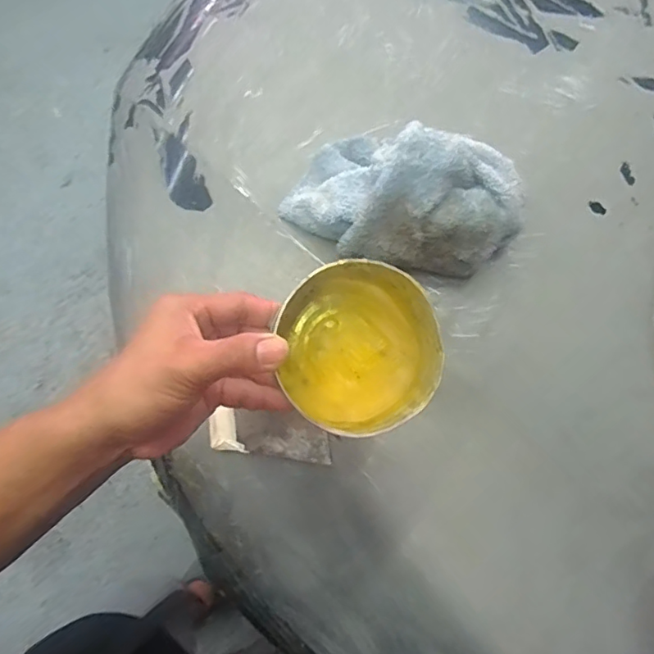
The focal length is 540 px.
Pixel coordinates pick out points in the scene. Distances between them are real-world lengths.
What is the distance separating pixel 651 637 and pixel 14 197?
1640mm

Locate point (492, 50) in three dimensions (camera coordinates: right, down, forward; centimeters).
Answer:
(16.7, -27.8, 54.4)

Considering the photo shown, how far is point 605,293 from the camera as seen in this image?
1.606 feet

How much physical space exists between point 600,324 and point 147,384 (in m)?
0.387

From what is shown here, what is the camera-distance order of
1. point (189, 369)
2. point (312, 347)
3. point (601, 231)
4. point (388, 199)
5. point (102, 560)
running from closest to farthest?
point (189, 369) → point (312, 347) → point (388, 199) → point (601, 231) → point (102, 560)

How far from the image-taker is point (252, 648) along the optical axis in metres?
1.215

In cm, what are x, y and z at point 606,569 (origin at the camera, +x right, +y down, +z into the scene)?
(22.4, 19.5, 43.6)

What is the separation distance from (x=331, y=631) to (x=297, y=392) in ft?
0.744

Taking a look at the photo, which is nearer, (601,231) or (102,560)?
(601,231)

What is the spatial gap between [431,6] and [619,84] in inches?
8.07

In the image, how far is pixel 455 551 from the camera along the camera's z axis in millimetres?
434

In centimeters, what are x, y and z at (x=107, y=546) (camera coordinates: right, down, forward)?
(-52.5, 52.5, 130.0)

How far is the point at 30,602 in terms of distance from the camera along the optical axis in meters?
1.247

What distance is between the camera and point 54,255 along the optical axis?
4.762 ft

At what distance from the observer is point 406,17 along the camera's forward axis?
0.551m

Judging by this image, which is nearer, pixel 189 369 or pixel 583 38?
pixel 189 369

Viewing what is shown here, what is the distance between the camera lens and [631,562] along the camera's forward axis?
0.440 meters

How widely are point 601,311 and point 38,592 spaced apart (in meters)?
1.349

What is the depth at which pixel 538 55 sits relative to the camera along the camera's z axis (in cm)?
54.8

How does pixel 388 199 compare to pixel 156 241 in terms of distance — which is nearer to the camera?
pixel 388 199

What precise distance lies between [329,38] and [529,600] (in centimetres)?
54.3

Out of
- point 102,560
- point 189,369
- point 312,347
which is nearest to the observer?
point 189,369

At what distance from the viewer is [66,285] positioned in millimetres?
1430
